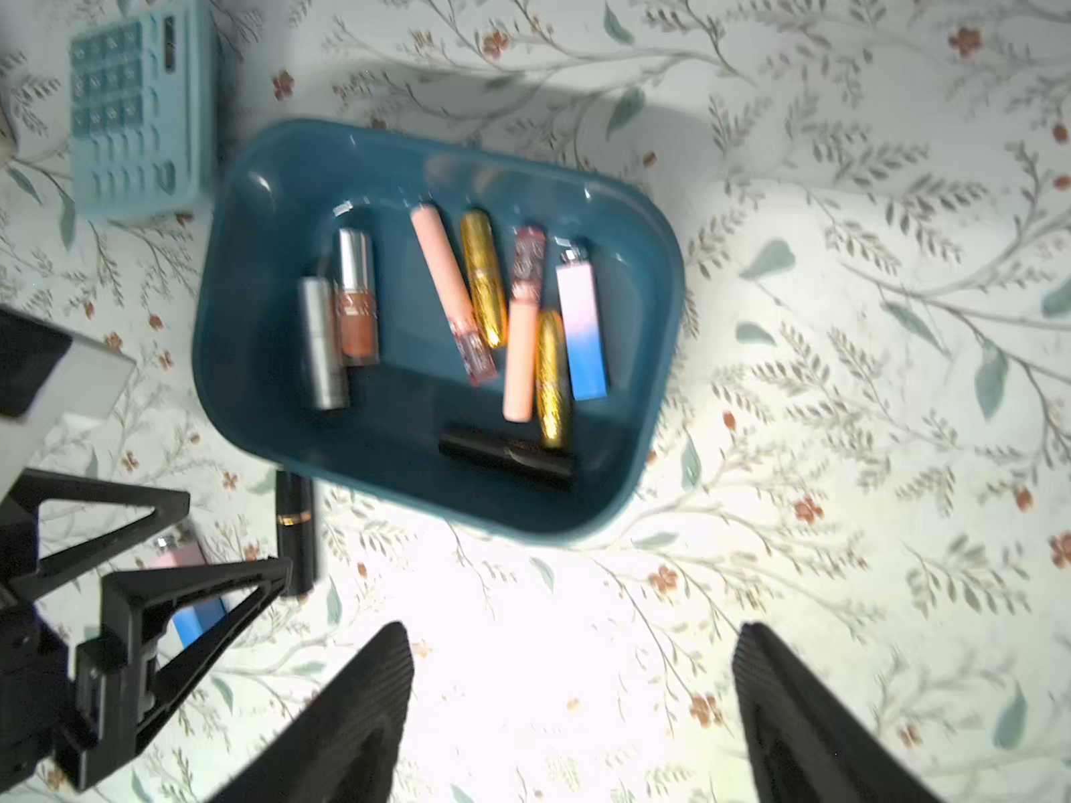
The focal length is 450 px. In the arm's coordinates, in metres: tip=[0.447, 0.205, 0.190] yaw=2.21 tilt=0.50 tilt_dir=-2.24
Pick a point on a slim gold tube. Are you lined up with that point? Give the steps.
Slim gold tube: at (476, 232)
Where the gripper would land: (616, 516)
Offset right in the image ≈ -0.084 m
Offset up in the image ≈ 0.138 m
Image right, in the arm's axes = (cos(yaw), sin(yaw)) = (cos(2.21), sin(2.21)) = (-0.597, 0.803)
Image up, in the arm's axes = (-sin(yaw), cos(yaw)) = (-0.803, -0.597)
Move = offset right × image right + offset up × image up = -0.084 × (-0.597, 0.803) + 0.138 × (-0.803, -0.597) = (-0.061, -0.150) m
Target = tip + move = (0.447, 0.205) + (-0.061, -0.150) = (0.386, 0.055) m
Length of the move = √((-0.061)² + (-0.150)²) = 0.162 m
Lined up (within 0.02 m)? 0.162 ≥ 0.02, so no
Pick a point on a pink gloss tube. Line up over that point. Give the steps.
Pink gloss tube: at (476, 358)
Where the gripper would land: (616, 516)
Offset right in the image ≈ -0.086 m
Offset up in the image ≈ 0.072 m
Image right, in the arm's axes = (cos(yaw), sin(yaw)) = (cos(2.21), sin(2.21)) = (-0.597, 0.803)
Image up, in the arm's axes = (-sin(yaw), cos(yaw)) = (-0.803, -0.597)
Move = offset right × image right + offset up × image up = -0.086 × (-0.597, 0.803) + 0.072 × (-0.803, -0.597) = (-0.006, -0.112) m
Target = tip + move = (0.447, 0.205) + (-0.006, -0.112) = (0.441, 0.093) m
Length of the move = √((-0.006)² + (-0.112)²) = 0.112 m
Lined up before moving (within 0.02 m)? 0.112 ≥ 0.02, so no
